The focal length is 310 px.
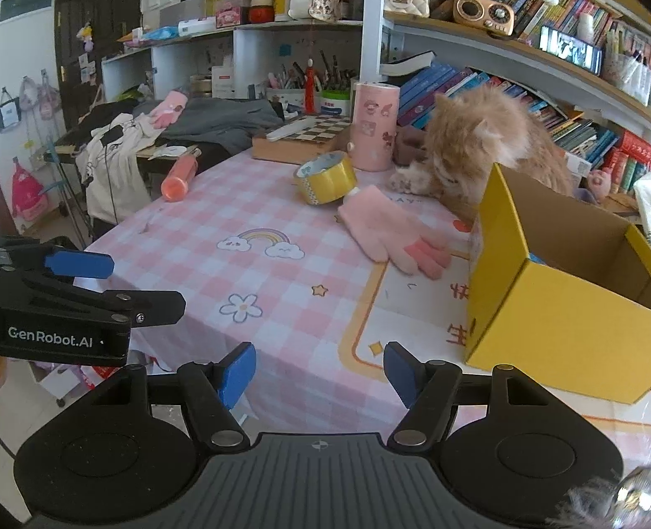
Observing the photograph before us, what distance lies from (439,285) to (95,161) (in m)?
0.831

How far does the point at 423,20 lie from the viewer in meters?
0.487

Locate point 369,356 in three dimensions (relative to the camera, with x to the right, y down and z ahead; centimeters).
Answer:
(3.7, 7.5, 24.6)

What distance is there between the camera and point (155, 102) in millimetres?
734

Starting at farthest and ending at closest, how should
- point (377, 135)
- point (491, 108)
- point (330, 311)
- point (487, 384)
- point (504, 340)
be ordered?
point (377, 135) > point (491, 108) > point (330, 311) > point (504, 340) > point (487, 384)

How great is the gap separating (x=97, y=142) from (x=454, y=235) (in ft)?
2.797

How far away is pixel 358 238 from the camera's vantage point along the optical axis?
0.363 metres

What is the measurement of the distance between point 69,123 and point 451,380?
264.6cm

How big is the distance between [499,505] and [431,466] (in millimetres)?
16

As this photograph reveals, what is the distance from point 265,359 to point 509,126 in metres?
0.458

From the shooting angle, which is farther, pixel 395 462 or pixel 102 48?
pixel 102 48

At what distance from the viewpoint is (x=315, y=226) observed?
0.394m

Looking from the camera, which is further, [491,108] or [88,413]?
[491,108]

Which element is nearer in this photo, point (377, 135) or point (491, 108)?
point (491, 108)

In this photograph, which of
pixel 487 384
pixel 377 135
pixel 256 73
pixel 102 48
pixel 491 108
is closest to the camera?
pixel 487 384

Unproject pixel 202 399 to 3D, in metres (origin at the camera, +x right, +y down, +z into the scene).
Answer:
(-0.031, 0.034, 0.068)

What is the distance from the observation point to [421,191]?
1.550 ft

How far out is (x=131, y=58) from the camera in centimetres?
96.9

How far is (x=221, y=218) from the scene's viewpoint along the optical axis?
0.399 metres

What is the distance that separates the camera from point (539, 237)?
1.137 feet

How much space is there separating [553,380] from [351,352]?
0.192 m

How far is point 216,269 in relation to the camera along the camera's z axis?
31.9 centimetres

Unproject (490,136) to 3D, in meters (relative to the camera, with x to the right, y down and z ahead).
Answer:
(0.243, -0.189, 0.384)
